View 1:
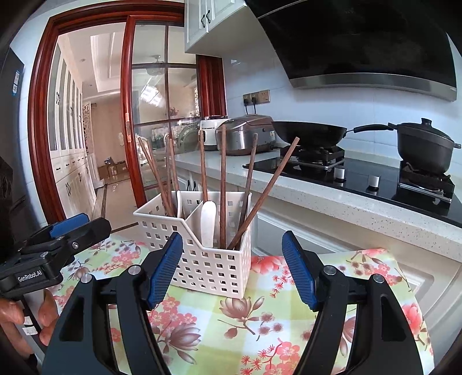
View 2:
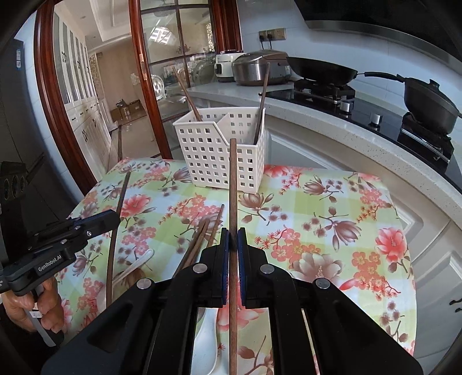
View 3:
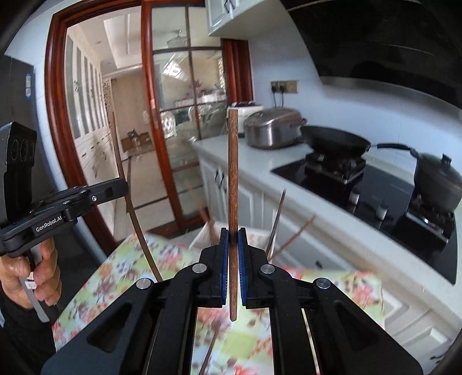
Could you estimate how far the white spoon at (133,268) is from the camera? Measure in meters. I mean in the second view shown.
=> about 0.237 m
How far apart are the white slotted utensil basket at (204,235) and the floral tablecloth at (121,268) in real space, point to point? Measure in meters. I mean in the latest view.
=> about 0.322 m
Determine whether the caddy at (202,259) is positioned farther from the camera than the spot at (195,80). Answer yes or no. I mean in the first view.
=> no
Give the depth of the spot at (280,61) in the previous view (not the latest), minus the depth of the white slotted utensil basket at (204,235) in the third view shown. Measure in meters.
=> 0.396 m
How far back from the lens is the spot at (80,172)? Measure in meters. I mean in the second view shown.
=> about 1.005 m
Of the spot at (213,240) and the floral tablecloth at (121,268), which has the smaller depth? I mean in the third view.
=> the spot at (213,240)
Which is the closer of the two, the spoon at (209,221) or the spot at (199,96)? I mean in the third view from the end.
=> the spoon at (209,221)
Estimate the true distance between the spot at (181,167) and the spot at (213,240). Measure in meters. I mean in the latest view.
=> about 1.204 m
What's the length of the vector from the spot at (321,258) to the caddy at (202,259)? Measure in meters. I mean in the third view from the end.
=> about 0.228 m
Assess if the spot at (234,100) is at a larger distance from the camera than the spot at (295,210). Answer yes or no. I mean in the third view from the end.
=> yes
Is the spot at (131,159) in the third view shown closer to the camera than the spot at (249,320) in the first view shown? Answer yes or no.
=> no
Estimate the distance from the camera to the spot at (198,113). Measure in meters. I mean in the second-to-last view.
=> about 0.328 m
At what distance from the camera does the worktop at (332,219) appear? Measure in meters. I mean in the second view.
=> about 0.271 m
